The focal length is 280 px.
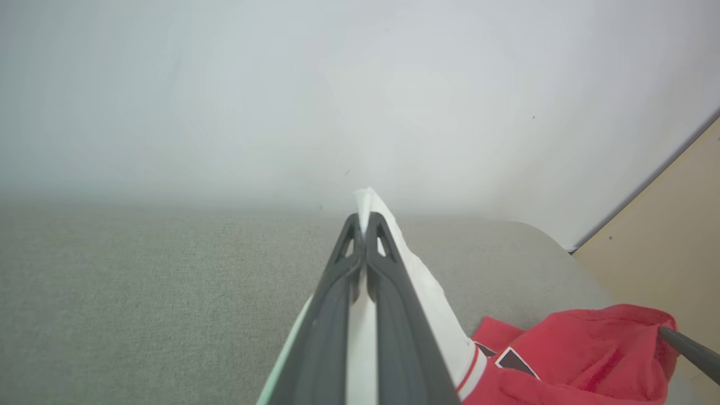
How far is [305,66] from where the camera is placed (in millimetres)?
382

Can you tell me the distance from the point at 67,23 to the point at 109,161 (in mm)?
166

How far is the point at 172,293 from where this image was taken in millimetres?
245

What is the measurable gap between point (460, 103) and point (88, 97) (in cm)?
55.9

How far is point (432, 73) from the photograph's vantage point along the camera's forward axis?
0.456 m

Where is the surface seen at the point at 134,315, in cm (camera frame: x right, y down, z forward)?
(-18.7, 8.3, 21.8)

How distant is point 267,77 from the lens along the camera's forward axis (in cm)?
37.3

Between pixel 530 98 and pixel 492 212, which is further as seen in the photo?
pixel 492 212

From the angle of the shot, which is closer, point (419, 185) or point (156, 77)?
point (156, 77)

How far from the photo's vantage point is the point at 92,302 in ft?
0.703

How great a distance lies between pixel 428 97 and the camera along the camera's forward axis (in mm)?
483

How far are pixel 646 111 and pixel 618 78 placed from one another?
21.2 centimetres

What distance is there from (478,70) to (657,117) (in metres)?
0.664

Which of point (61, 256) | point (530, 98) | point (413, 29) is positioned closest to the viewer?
point (61, 256)

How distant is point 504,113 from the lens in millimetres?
560

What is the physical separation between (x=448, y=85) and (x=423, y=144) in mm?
113

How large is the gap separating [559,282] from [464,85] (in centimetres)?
41.1

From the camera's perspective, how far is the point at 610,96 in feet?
2.020

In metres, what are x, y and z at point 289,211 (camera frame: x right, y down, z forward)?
(-0.138, -0.007, 0.526)

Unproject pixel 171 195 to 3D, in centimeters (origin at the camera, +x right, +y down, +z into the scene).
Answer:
(-29.8, -3.1, 42.4)

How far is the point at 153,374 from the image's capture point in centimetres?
19.1

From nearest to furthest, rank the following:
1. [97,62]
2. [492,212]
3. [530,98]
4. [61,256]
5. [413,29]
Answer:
1. [61,256]
2. [97,62]
3. [413,29]
4. [530,98]
5. [492,212]

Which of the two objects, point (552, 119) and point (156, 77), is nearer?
point (156, 77)
